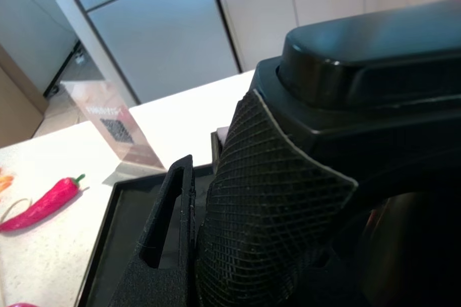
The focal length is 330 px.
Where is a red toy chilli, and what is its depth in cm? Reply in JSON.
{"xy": [62, 193], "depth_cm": 51.1}
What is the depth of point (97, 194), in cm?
51.3
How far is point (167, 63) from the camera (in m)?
1.84
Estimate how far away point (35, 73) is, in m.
3.11
